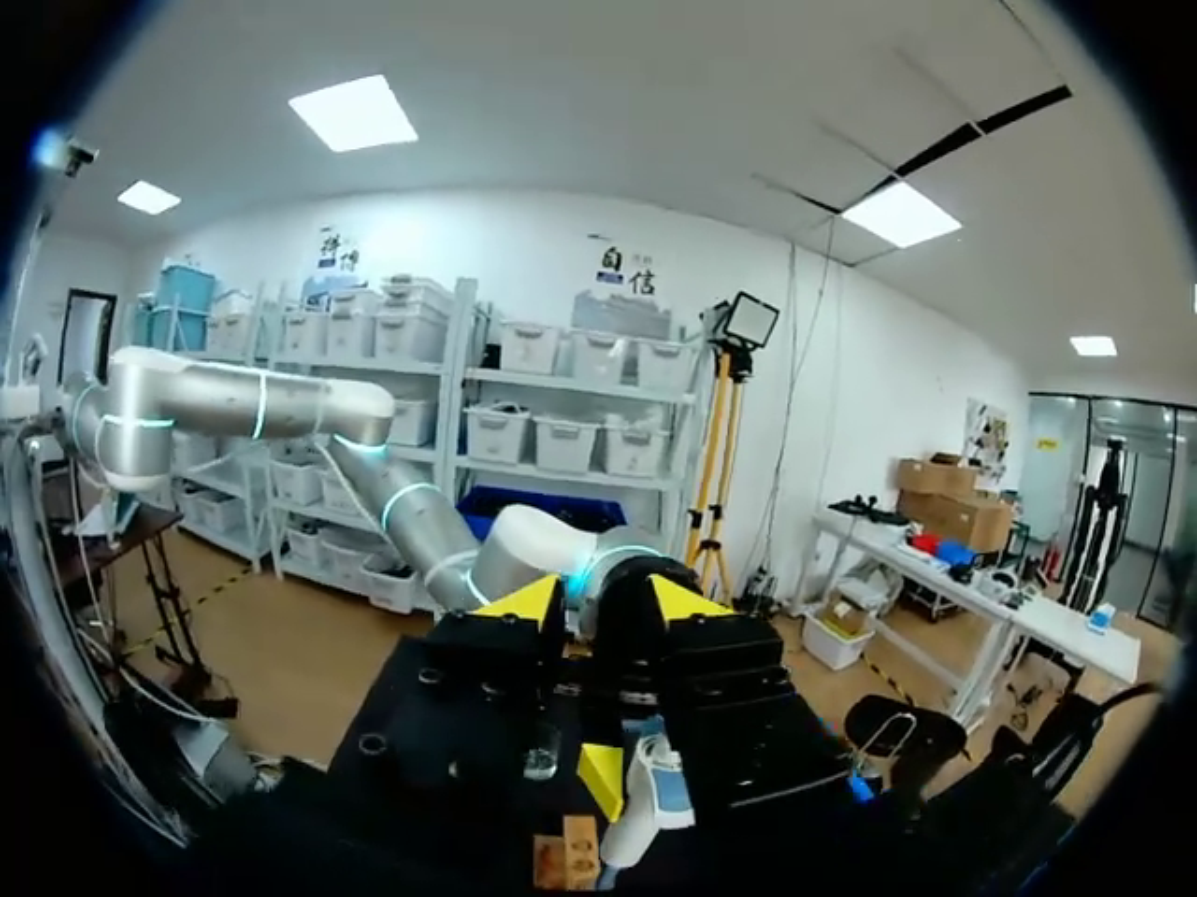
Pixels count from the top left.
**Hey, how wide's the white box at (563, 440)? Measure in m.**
That'd be about 0.248 metres.

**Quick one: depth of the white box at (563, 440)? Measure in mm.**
1727 millimetres or so.

